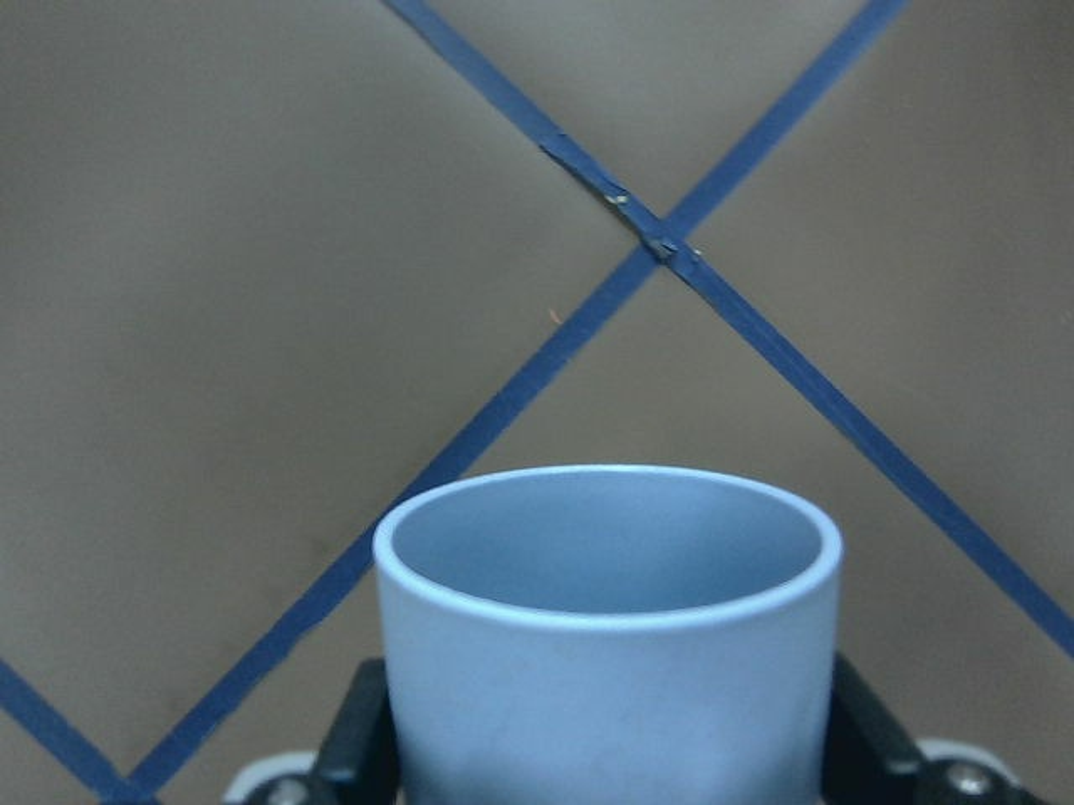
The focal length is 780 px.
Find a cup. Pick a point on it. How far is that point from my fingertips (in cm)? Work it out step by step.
Where the fingertips would meet: pixel (598, 685), depth ≈ 16.0 cm
Cup: pixel (609, 633), depth ≈ 12.7 cm
Ahead = object depth - fingertip depth = 12.7 - 16.0 = -3.3 cm
Right of the fingertips ≈ -0.1 cm
Down from the fingertips ≈ -2.1 cm
Straight-line distance = sqrt(ahead^2 + right^2 + down^2) = sqrt((-3.3)^2 + (-0.1)^2 + (-2.1)^2) = 3.9 cm
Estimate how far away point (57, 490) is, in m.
0.24
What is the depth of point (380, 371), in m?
0.25
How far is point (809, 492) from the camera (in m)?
0.26
